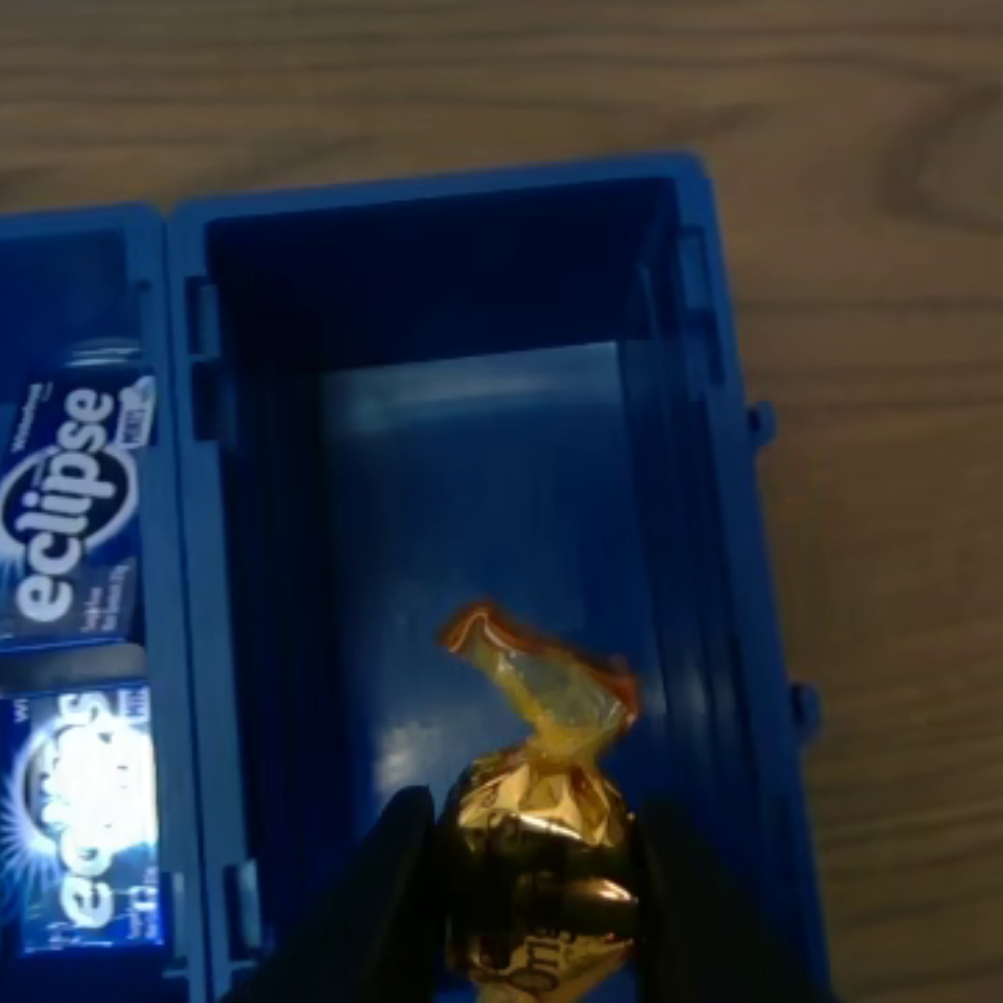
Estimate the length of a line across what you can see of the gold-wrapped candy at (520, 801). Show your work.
Actual span ≈ 1.9 cm
Endpoints: (449, 803), (622, 800)
Span in the image = sqrt((622 - 449)^2 + (803 - 800)^2) = 173 px
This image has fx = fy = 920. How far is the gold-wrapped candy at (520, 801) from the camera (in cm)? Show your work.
Depth = focal length * actual span / span in the image = 920 * 1.9 / 173 = 10.1 cm
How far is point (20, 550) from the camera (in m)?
0.191
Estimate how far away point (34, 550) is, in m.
0.190
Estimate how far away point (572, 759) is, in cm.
10.0
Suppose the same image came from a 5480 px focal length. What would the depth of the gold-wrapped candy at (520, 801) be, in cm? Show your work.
Depth = focal length * actual span / span in the image = 5480 * 1.9 / 173 = 60.2 cm
